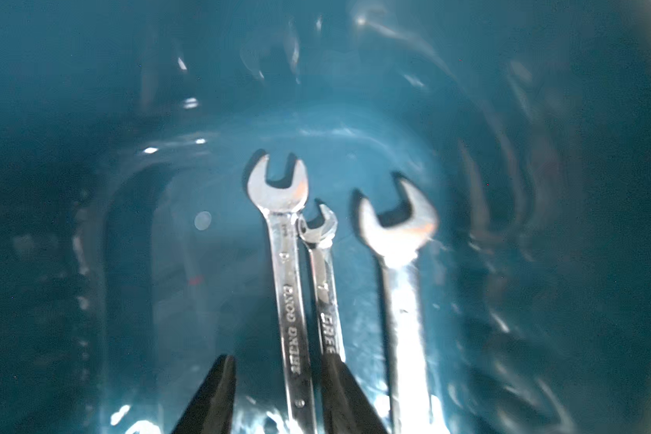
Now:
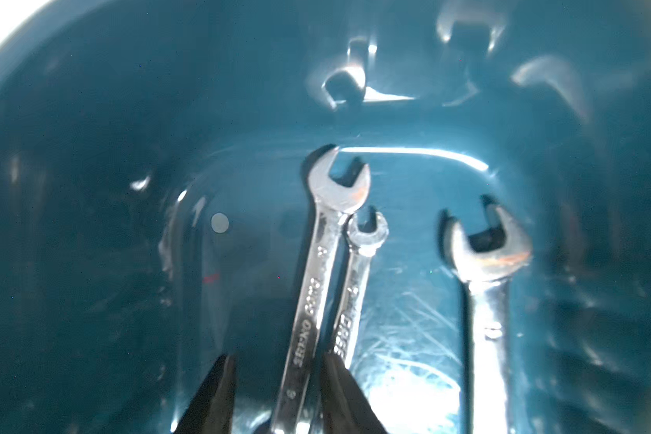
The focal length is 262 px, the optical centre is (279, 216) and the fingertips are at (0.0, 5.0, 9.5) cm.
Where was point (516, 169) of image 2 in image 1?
[418, 142]
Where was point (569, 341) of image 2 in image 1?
[480, 309]
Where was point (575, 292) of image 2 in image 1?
[480, 260]
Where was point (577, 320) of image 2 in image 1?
[484, 287]
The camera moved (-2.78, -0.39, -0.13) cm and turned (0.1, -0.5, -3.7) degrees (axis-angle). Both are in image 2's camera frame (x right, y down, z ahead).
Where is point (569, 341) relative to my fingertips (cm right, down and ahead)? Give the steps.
Match in image 1: (480, 309)
Lens distortion: small
Without the rotation = (480, 309) rotated by (-0.1, 0.5, 3.7) degrees = (477, 323)
Parallax in x = 477 - 569 = -92 px
Pixels from centre = 477 - 279 = 198 px
Depth = (focal length × move right - pixels from centre × move ahead) / parallax = (262 × (-2.78) - 198 × (-0.13)) / (-92) = (-728.36 - (-25.74)) / (-92) = -702.62 / (-92) = 7.6 cm
Right of the camera ≈ 8.5 cm
Down from the camera ≈ 3.4 cm
Offset = (right, down, depth) - fingertips = (8.5, 3.4, 7.6) - (0.0, 5.0, 9.5) = (8.5, -1.6, -1.9) cm
Is that point where the fingertips would close? no
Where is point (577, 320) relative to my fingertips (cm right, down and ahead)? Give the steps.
Match in image 1: (484, 287)
Lens distortion: small
Without the rotation = (484, 287) rotated by (-0.1, 0.5, 3.7) degrees = (483, 301)
Parallax in x = 483 - 577 = -94 px
Pixels from centre = 483 - 279 = 204 px
Depth = (focal length × move right - pixels from centre × move ahead) / parallax = (262 × (-2.78) - 204 × (-0.13)) / (-94) = (-728.36 - (-26.52)) / (-94) = -701.84 / (-94) = 7.5 cm
Right of the camera ≈ 8.6 cm
Down from the camera ≈ 2.8 cm
Offset = (right, down, depth) - fingertips = (8.6, 2.8, 7.5) - (0.0, 5.0, 9.5) = (8.6, -2.2, -2.0) cm
Is that point where the fingertips would close? no
